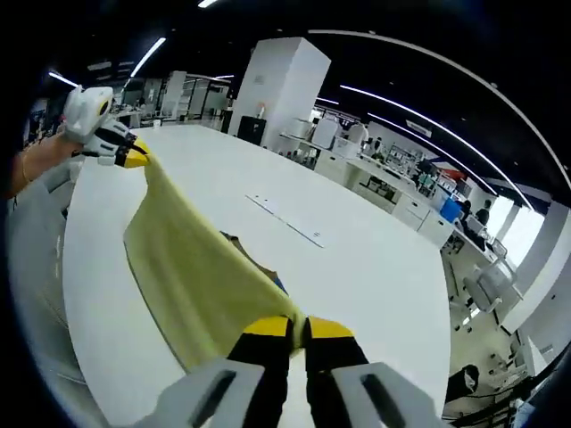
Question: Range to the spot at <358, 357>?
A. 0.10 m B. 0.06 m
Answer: B

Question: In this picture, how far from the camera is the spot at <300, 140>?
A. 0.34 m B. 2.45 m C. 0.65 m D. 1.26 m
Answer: B

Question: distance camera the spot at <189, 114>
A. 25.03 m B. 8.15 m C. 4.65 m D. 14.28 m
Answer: C

